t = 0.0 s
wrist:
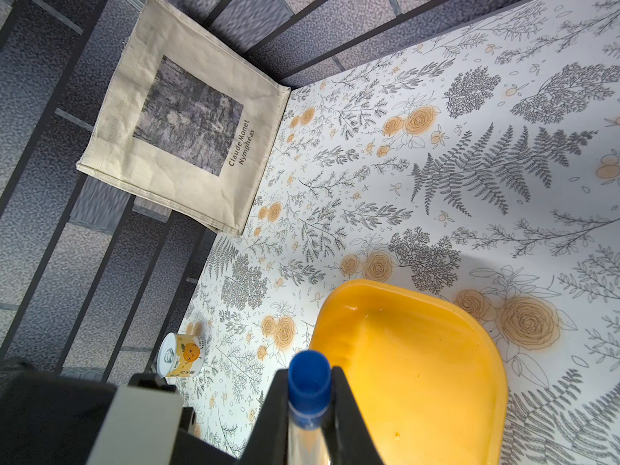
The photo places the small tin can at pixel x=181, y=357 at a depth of forty-eight centimetres.
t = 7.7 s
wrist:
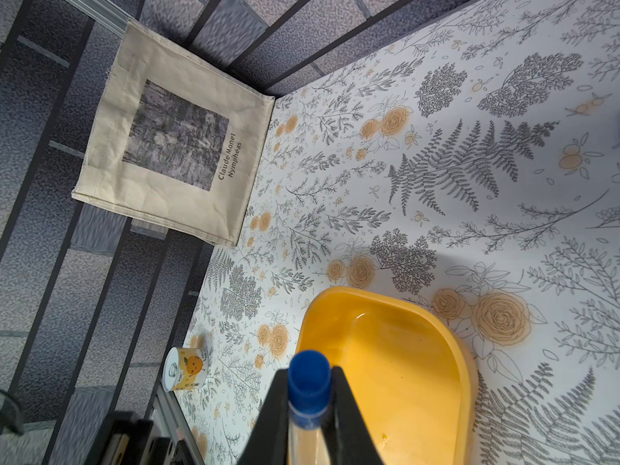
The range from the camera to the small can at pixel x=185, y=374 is forty-nine centimetres.
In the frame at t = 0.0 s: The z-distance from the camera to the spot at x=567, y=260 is twenty-one centimetres.
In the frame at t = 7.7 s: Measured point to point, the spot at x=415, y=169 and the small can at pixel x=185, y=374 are fifty-two centimetres apart.
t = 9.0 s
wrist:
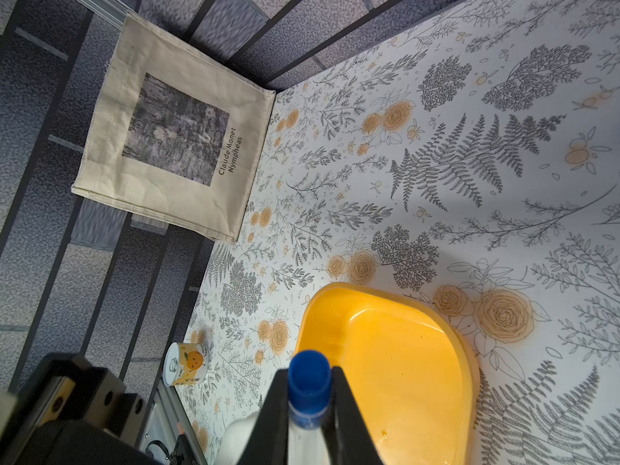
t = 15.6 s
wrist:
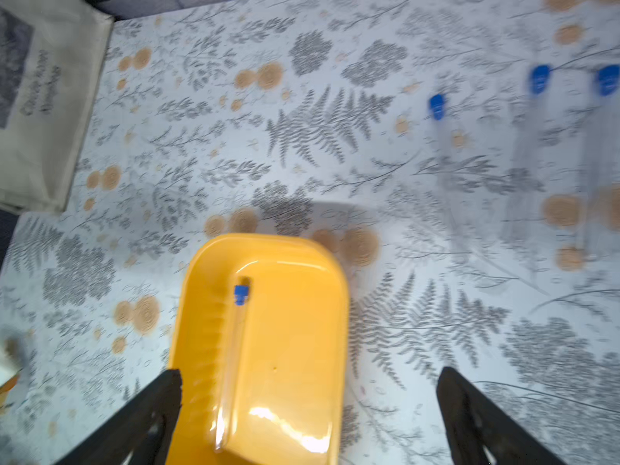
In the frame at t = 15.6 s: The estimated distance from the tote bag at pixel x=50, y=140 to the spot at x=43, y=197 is nine centimetres.
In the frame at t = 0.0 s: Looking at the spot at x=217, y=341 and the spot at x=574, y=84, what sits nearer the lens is the spot at x=574, y=84.
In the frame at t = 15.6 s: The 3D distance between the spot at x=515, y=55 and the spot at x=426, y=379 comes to thirty-one centimetres.
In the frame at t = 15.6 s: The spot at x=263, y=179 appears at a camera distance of thirty-three centimetres.
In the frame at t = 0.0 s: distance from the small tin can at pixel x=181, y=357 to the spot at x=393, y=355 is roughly forty centimetres
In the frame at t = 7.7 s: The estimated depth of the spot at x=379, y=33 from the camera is forty-three centimetres.
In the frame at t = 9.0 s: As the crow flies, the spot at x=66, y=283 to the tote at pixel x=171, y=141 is thirty-six centimetres.
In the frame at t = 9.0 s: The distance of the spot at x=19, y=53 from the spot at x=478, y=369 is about eighty-three centimetres.
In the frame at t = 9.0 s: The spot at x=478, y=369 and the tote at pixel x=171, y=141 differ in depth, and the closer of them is the spot at x=478, y=369.
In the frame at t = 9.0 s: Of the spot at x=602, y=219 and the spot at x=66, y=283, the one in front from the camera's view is the spot at x=602, y=219.
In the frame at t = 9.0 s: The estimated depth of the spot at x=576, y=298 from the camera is nineteen centimetres.
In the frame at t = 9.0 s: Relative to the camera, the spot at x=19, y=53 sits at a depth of forty-seven centimetres.
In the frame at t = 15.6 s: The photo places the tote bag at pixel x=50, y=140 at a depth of forty-one centimetres.
